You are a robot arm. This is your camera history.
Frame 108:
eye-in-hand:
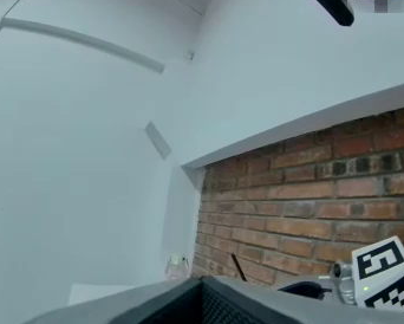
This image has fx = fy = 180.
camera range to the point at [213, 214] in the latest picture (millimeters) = 886
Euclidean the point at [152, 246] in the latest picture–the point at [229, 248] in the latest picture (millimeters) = 477
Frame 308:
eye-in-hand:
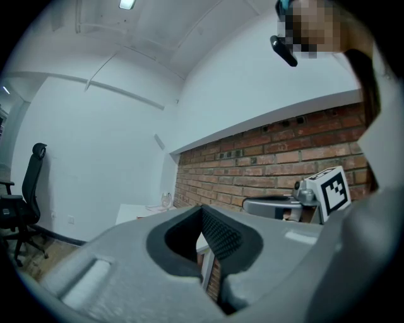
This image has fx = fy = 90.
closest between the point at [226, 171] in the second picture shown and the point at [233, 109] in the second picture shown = point at [233, 109] in the second picture shown
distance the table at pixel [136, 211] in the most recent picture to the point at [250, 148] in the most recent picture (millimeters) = 1063
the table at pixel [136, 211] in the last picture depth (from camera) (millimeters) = 710
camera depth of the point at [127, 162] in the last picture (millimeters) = 985
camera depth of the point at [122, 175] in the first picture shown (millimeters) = 964
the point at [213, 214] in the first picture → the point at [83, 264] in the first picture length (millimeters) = 739
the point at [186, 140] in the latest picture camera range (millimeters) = 880
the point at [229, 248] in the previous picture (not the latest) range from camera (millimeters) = 706
